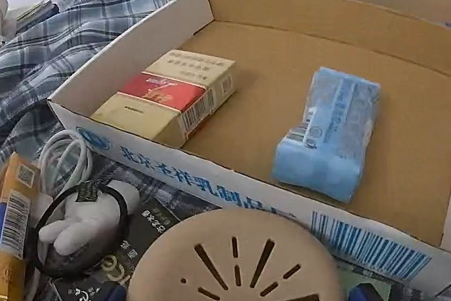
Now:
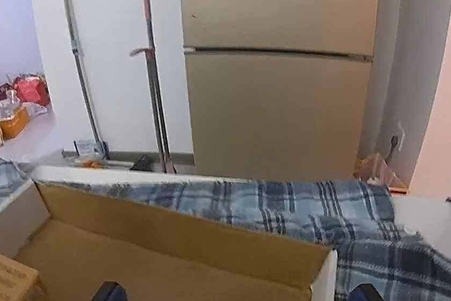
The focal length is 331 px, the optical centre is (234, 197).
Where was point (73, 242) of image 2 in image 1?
[243, 33]
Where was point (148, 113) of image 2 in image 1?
hidden
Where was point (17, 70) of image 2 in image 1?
out of view
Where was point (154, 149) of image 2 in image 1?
hidden
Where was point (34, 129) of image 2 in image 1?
hidden
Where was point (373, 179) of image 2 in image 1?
out of view
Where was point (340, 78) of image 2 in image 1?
out of view
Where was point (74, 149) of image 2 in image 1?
hidden
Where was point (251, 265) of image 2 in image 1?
[410, 50]
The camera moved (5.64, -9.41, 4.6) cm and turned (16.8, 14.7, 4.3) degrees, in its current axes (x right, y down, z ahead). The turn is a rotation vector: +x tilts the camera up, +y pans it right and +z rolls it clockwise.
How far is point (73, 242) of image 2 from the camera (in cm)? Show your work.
In image 1: (243, 33)
Lens distortion: too large to triangulate
Estimated depth ≈ 23.8 cm
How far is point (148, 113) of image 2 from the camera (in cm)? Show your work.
In image 1: hidden, so can't triangulate
Estimated depth ≈ 154.2 cm
